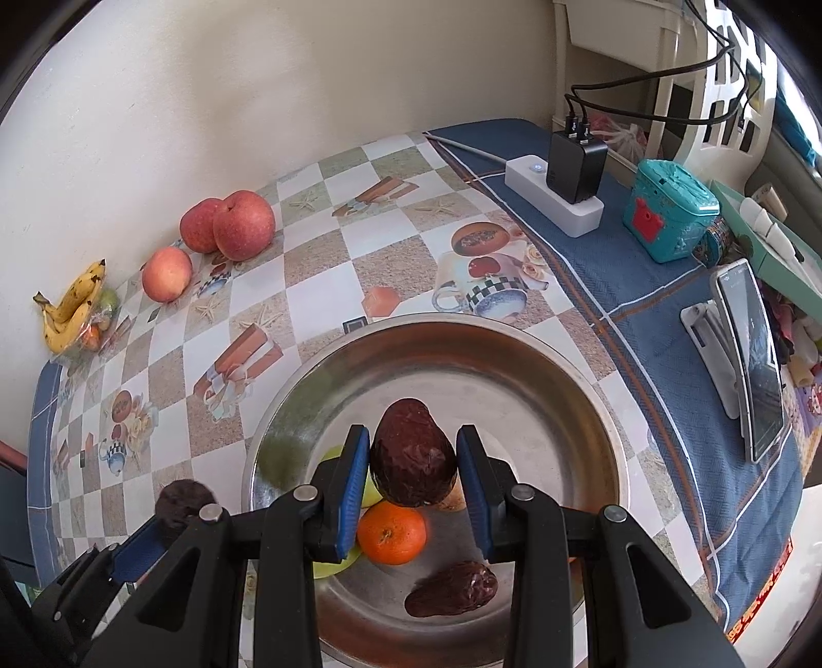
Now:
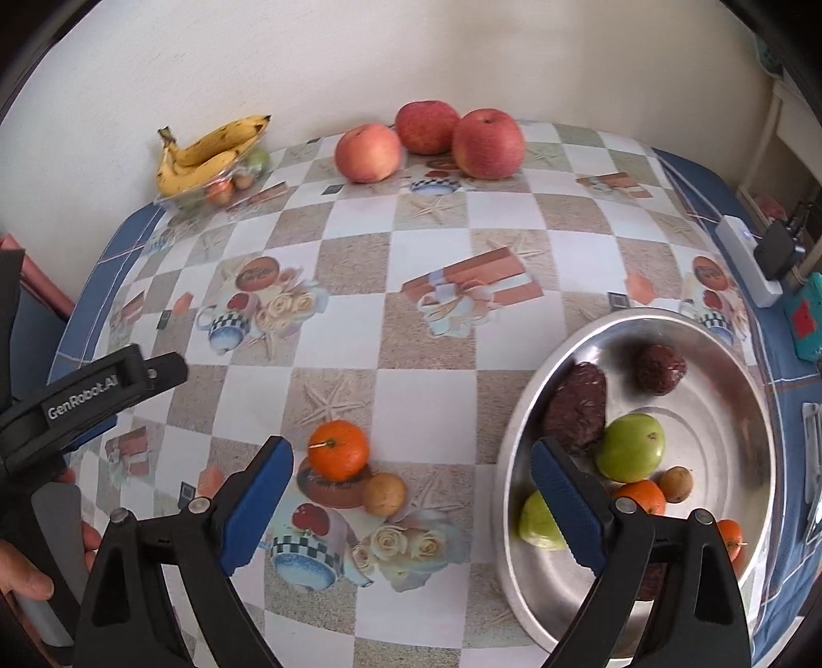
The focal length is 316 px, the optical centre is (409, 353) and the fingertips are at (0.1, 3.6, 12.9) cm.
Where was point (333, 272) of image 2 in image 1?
[157, 392]
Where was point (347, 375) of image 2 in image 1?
[177, 469]
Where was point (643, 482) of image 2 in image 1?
[380, 503]
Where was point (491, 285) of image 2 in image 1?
[245, 364]
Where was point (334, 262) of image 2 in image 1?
[156, 383]
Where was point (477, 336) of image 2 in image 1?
[240, 411]
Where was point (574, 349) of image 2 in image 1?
[282, 404]
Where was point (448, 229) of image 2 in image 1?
[216, 326]
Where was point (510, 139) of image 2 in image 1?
[253, 213]
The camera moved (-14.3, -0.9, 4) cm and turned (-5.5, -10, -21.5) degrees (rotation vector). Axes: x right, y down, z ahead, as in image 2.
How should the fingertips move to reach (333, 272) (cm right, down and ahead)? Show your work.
In image 1: (157, 392)
Lens distortion: too large to triangulate
Depth by eye: about 24.5 cm
Right of the camera: about -6.2 cm
Down from the camera: about -6.5 cm
Offset = (right, down, depth) - fingertips = (-6.2, -6.5, 24.5) - (0.1, 3.6, 12.9) = (-6.3, -10.1, 11.6) cm
If I closed now, would that point be between the fingertips? no
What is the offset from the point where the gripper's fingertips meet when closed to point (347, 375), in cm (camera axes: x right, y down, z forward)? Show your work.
In image 1: (177, 469)
Lens distortion: too large to triangulate
Depth by eye: about 20.7 cm
Right of the camera = (x - centre x) * depth / focal length = (347 - 409) * 20.7 / 316 = -4.1 cm
Down from the camera = (y - centre y) * depth / focal length = (375 - 353) * 20.7 / 316 = 1.4 cm
Offset = (right, down, depth) - fingertips = (-4.1, 1.4, 20.7) - (0.1, 3.6, 12.9) = (-4.2, -2.2, 7.8) cm
If I closed now, would that point be between the fingertips? no
